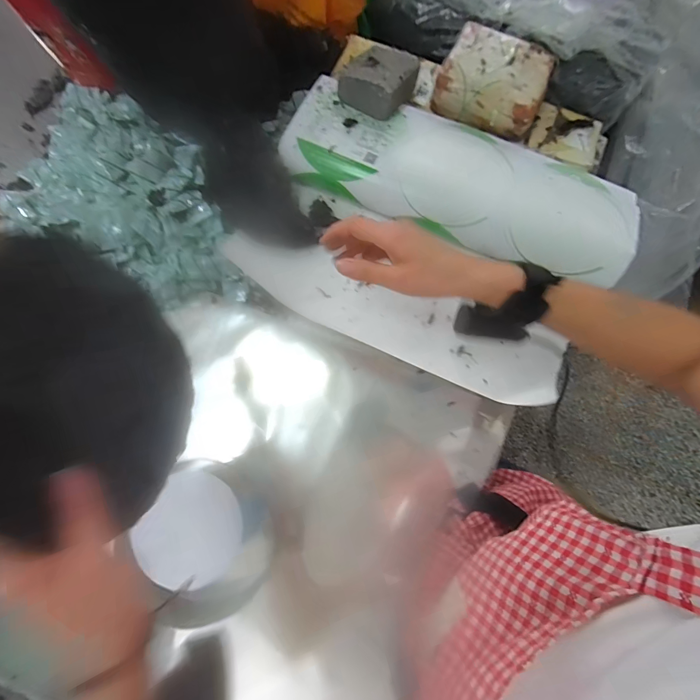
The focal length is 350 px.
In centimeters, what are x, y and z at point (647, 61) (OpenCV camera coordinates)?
(40.9, -39.6, 47.7)

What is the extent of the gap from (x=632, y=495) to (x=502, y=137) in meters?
1.134

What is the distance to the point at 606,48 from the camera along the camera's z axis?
49.7 cm

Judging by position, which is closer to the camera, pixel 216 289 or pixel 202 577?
pixel 202 577

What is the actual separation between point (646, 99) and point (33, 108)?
1078 mm

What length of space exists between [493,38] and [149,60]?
0.449 meters

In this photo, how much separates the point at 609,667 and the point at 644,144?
87.1 cm

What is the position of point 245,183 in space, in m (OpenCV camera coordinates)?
(-0.141, -0.226, 0.470)

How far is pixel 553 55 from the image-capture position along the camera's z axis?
496 mm

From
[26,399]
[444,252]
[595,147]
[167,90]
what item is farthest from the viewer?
[595,147]

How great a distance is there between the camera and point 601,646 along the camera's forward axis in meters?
0.180

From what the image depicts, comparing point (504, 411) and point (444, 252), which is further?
point (504, 411)

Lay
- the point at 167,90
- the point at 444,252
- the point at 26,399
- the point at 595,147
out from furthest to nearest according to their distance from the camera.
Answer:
the point at 595,147
the point at 167,90
the point at 444,252
the point at 26,399

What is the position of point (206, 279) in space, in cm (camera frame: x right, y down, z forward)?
(-20.3, -10.0, 49.0)

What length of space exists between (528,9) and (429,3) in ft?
0.487

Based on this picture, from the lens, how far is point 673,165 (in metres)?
0.638

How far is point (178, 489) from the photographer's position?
15.22 inches

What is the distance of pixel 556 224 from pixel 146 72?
21.14 inches

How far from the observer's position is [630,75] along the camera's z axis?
0.504m

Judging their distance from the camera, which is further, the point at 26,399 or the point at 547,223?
the point at 547,223

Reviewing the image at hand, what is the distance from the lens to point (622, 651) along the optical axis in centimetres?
17.3

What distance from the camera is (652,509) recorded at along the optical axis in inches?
41.26

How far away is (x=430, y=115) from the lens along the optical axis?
508 mm
